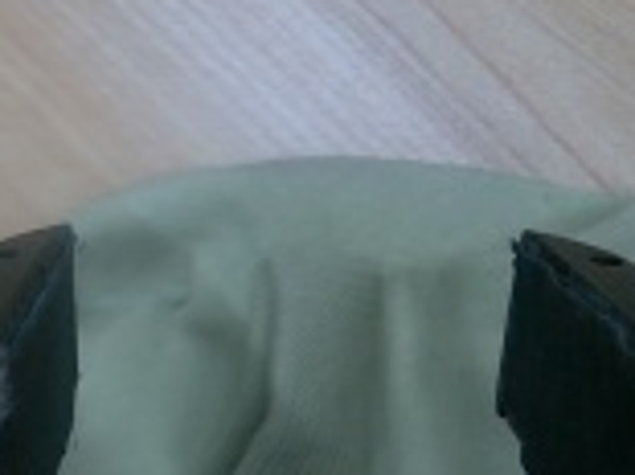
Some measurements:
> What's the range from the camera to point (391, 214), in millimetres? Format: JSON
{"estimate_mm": 145}
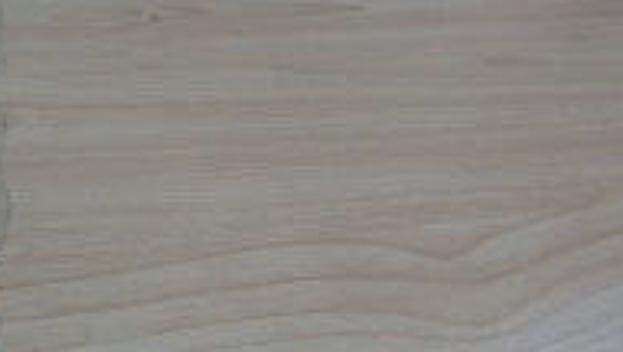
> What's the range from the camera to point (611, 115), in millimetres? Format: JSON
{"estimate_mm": 278}
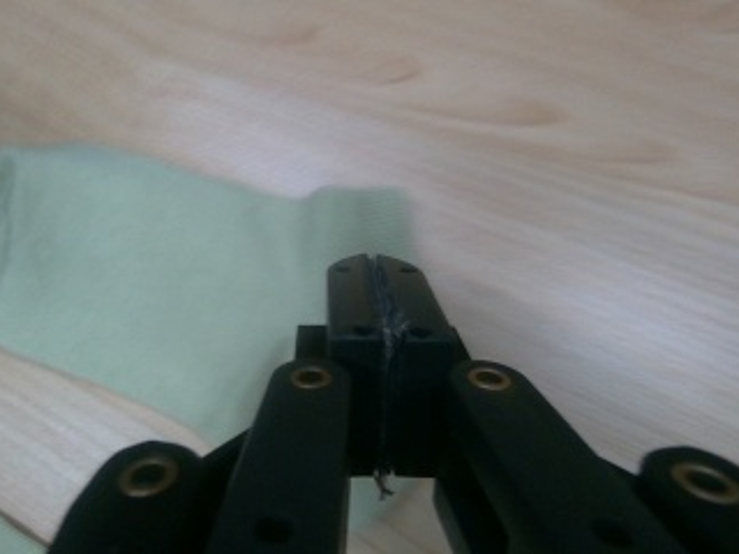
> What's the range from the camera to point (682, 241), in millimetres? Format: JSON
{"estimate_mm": 161}
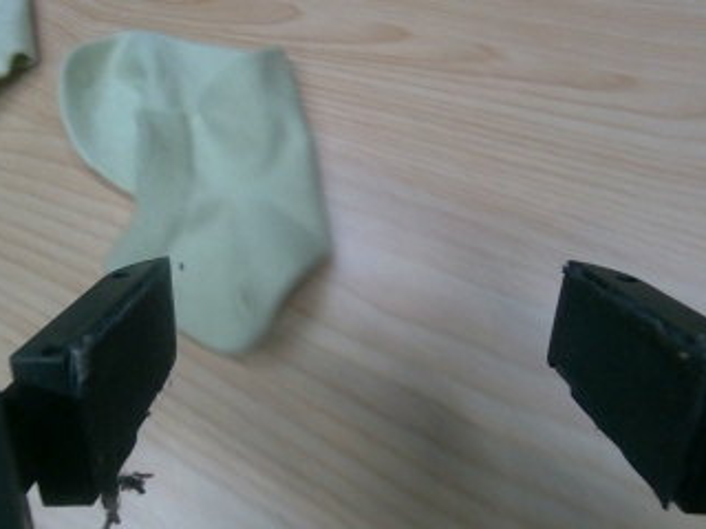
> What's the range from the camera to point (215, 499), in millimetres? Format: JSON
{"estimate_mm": 132}
